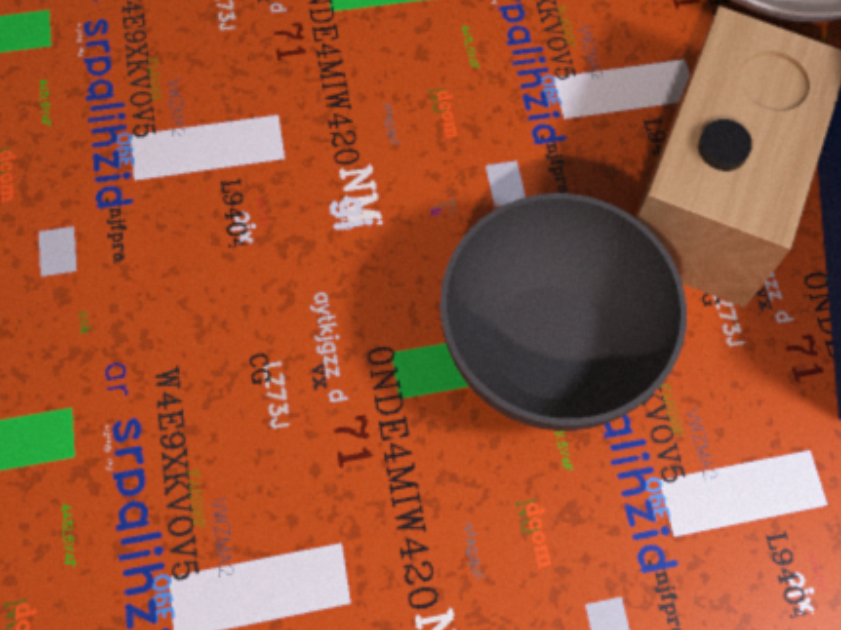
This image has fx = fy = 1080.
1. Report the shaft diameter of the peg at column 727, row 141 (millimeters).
20
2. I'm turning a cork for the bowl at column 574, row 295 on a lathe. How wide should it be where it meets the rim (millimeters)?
90
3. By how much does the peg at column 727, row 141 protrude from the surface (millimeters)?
6
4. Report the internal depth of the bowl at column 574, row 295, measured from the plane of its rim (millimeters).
44
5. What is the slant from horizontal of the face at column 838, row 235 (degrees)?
90
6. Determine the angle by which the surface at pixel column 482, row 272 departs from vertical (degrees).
29
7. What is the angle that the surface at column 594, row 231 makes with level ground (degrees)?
73
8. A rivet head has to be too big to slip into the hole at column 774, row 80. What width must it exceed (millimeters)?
29
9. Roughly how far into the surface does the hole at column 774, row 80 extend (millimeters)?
3
